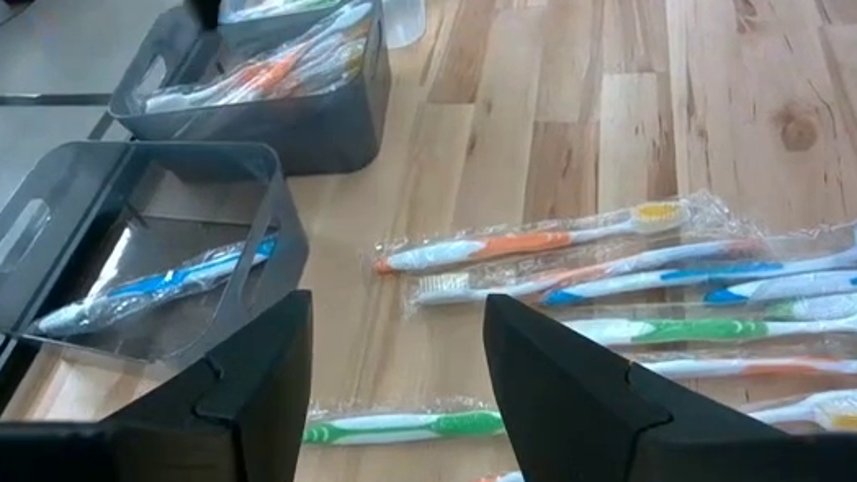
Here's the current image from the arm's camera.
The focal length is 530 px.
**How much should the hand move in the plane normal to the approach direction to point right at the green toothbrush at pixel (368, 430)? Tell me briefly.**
You'd move 0.2cm left and 13.8cm down.

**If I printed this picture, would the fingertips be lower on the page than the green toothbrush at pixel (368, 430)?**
No.

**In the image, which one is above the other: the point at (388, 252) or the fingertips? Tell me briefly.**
In the image, the point at (388, 252) is above the fingertips.

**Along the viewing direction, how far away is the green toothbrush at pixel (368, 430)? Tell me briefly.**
Around 28.0cm.

